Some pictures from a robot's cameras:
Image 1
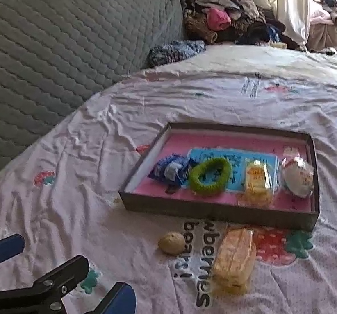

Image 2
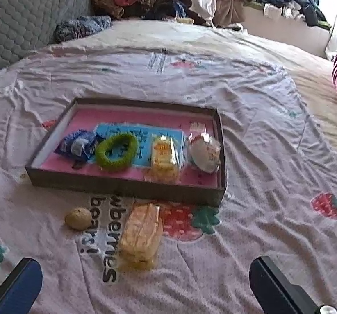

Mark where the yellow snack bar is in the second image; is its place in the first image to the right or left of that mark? right
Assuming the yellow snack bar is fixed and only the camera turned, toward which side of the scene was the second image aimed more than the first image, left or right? right
